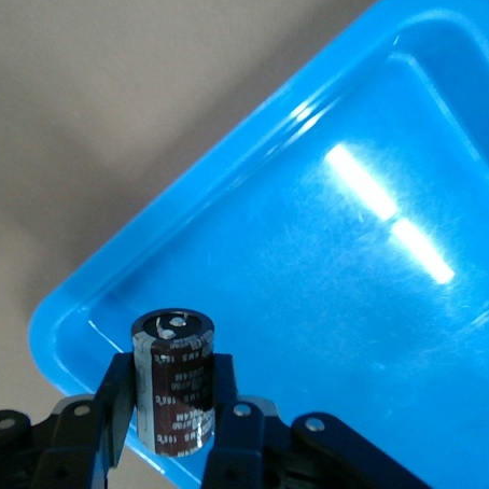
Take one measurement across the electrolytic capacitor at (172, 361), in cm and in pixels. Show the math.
True size ≈ 5.2 cm
Edges: (172, 309), (174, 457)
Size in the image = sqrt((174 - 172)^2 + (457 - 309)^2) = 148 px
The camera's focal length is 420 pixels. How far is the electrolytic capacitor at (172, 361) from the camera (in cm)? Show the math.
Distance = focal length * true size / size in the image = 420 * 5.2 / 148 = 14.8 cm
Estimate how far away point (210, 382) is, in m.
0.148
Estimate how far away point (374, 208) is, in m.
0.214
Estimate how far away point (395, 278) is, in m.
0.227
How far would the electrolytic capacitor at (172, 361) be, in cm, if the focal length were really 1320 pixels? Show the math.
Distance = focal length * true size / size in the image = 1320 * 5.2 / 148 = 46.4 cm
